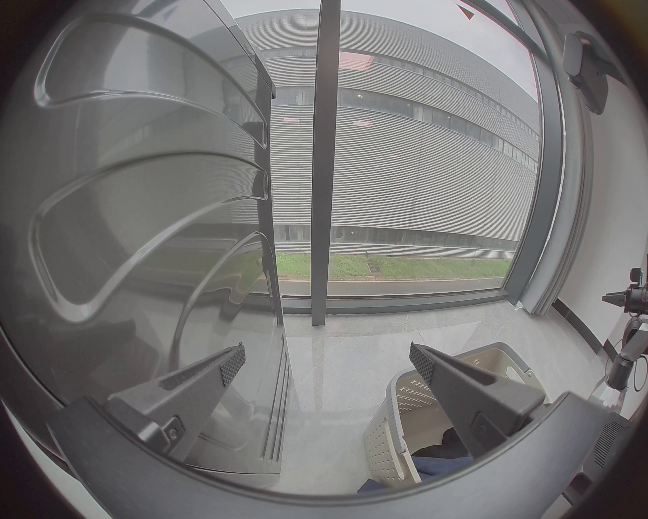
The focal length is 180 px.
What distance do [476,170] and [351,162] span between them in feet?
2.151

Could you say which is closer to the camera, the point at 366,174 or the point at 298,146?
the point at 298,146

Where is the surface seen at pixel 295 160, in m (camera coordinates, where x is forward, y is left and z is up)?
(0.605, 0.107, 0.372)

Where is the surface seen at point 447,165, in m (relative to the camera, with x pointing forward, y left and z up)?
(0.643, -0.567, 0.430)

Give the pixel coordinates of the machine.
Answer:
[135,203]

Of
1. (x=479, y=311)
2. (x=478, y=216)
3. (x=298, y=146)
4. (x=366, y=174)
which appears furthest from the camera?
(x=479, y=311)

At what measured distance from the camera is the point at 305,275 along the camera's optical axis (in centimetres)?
85.1

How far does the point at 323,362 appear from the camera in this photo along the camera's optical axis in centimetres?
63.9

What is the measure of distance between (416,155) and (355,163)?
0.912 ft

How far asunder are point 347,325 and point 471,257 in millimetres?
849

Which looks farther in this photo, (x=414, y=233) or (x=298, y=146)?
(x=414, y=233)

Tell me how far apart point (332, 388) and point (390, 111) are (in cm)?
108.1

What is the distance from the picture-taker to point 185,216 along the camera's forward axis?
9.8 centimetres

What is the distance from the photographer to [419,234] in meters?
0.798

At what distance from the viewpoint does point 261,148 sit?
231 millimetres

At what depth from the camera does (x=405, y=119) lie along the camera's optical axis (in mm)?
562

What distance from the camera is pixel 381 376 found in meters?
0.580

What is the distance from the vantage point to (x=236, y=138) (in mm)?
152

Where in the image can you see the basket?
(399, 405)
